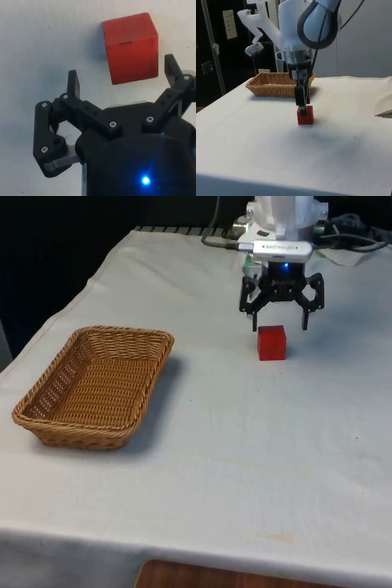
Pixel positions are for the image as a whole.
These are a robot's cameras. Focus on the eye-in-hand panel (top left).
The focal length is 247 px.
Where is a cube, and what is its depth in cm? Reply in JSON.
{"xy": [130, 47], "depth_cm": 23.3}
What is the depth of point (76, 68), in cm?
31.1
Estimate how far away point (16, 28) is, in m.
0.273
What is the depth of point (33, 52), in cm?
29.4
